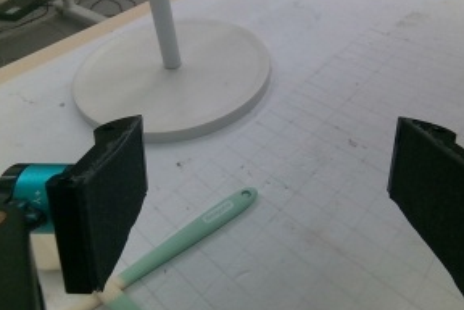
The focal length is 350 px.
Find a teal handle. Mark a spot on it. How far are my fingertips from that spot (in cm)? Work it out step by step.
Where the fingertips would meet: at (265, 139), depth ≈ 11.2 cm
Teal handle: at (232, 205), depth ≈ 24.6 cm
Ahead = object depth − fingertip depth = 24.6 − 11.2 = 13.4 cm
Right of the fingertips ≈ -1.0 cm
Down from the fingertips ≈ 5.4 cm
Distance = √(ahead² + right² + down²) = √(13.4² + (-1.0)² + 5.4²) = 14.5 cm
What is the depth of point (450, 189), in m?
0.076
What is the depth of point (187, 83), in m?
0.349
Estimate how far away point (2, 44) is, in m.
1.663
